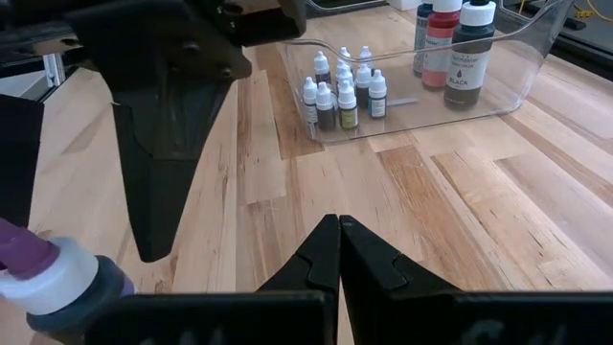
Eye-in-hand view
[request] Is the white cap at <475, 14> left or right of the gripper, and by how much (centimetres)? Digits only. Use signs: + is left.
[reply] -13.5
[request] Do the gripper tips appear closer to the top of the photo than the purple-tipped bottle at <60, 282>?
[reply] yes
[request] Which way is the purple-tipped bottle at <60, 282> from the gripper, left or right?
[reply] left
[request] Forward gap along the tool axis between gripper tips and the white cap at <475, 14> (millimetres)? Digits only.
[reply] 207
